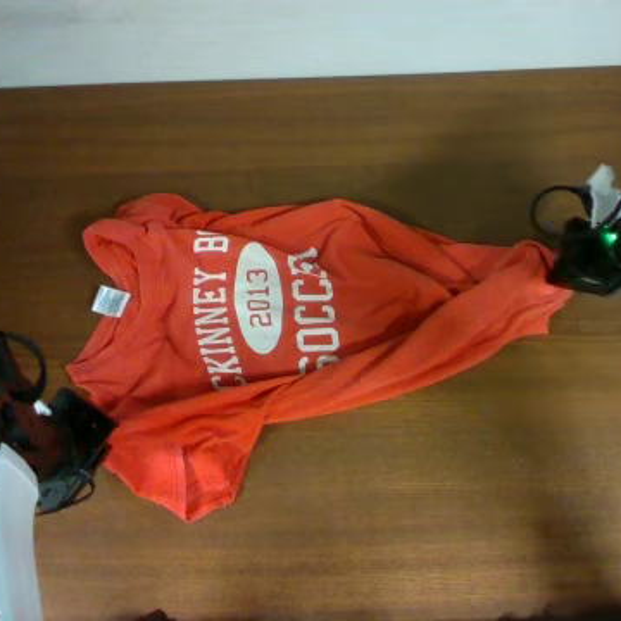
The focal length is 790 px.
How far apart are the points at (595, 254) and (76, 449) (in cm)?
55.1
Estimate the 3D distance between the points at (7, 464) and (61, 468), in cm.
15.4
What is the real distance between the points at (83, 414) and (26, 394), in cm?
7.6
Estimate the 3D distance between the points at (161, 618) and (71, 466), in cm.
15.7
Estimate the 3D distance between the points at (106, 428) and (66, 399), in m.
0.048
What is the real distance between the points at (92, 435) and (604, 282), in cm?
54.6
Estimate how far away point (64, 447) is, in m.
0.680
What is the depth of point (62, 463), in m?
0.683
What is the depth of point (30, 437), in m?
0.577
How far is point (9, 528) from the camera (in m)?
0.503
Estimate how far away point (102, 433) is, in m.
0.731
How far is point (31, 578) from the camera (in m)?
0.500
